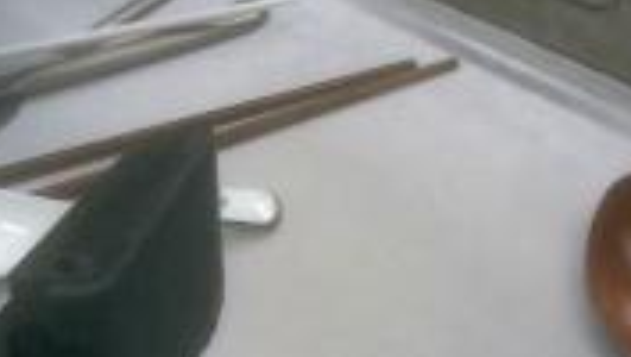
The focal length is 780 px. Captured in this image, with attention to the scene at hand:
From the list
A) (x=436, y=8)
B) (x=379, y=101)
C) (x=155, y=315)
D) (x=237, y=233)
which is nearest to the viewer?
(x=155, y=315)

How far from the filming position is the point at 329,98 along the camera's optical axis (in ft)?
1.031

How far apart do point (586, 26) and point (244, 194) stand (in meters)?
0.144

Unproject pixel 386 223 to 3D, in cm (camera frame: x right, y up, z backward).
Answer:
(2.6, -1.5, -27.2)

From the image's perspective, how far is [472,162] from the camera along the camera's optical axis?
0.927ft

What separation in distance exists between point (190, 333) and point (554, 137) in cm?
22.4

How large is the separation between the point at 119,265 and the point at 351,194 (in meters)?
0.216

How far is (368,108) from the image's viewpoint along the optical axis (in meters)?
0.311

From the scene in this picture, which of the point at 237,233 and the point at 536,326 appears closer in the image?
the point at 536,326

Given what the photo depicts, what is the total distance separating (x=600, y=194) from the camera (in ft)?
0.861

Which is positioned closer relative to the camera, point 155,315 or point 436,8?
point 155,315

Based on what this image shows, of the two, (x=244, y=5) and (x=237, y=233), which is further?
(x=244, y=5)

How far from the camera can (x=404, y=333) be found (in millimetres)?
243

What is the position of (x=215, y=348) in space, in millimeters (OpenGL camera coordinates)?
(-30, -53, -252)

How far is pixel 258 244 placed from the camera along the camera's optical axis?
0.906ft

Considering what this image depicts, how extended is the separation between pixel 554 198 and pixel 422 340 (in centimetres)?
7.1

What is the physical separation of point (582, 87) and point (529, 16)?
37mm

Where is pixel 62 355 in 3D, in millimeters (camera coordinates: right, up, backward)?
(-21, -14, -67)

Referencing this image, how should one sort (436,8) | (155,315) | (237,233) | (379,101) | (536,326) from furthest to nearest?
(436,8)
(379,101)
(237,233)
(536,326)
(155,315)

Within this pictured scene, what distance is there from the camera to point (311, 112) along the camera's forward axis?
312mm

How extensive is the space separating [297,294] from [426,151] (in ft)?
0.243

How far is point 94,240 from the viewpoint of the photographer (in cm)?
7.3

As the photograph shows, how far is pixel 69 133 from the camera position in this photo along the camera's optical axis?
1.086 feet
